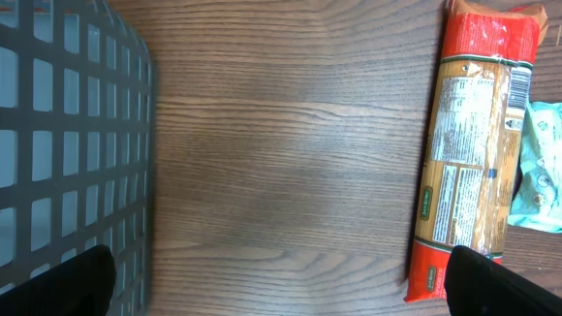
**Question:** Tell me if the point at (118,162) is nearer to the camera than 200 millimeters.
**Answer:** no

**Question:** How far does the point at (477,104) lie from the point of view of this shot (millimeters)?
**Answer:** about 294 millimeters

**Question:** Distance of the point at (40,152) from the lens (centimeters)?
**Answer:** about 17.4 centimeters

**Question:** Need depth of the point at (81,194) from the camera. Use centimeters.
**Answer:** about 21.7 centimeters

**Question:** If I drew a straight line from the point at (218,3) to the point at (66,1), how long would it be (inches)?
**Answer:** about 7.1 inches

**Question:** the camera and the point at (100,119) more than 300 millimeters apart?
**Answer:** no

